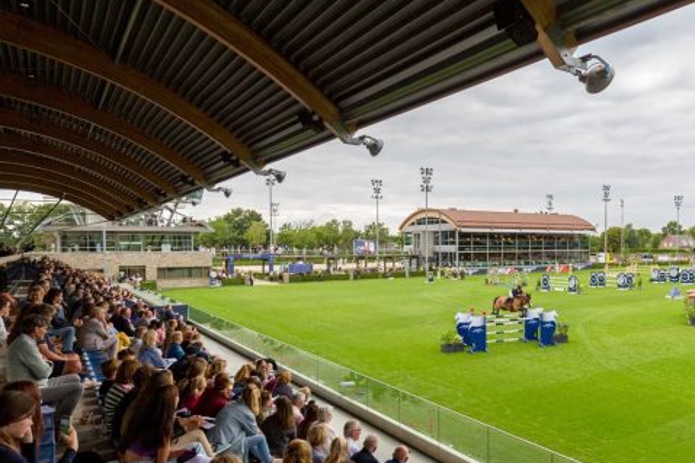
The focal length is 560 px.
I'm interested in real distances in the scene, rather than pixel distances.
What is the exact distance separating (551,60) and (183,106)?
7973 millimetres

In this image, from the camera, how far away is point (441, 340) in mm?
22581

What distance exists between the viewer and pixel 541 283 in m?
46.1

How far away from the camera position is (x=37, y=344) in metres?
5.96

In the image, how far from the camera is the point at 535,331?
22361 millimetres

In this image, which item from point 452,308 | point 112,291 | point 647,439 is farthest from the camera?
point 452,308

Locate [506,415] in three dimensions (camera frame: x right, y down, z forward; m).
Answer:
(3.76, 4.37, 13.22)

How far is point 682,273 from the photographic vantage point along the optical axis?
162 ft

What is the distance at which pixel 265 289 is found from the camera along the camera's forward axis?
163 ft

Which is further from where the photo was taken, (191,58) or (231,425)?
(191,58)

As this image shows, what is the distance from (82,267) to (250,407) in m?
54.9

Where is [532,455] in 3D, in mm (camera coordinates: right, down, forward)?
(2419, 2929, 7308)

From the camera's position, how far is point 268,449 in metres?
6.11

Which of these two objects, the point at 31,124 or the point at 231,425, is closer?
the point at 231,425

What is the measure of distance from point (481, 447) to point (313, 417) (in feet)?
10.1

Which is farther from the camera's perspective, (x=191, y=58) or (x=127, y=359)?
(x=191, y=58)

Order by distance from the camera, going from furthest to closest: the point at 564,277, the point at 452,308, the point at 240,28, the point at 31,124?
the point at 564,277 → the point at 452,308 → the point at 31,124 → the point at 240,28

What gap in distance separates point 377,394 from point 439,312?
21.6m

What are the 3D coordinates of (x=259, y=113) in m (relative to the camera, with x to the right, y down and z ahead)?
(-1.66, -2.21, 10.43)

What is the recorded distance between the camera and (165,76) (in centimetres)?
1062

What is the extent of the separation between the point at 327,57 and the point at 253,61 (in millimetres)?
1017

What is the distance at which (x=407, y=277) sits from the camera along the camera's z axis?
64.7 metres

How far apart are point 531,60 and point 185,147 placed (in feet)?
36.3
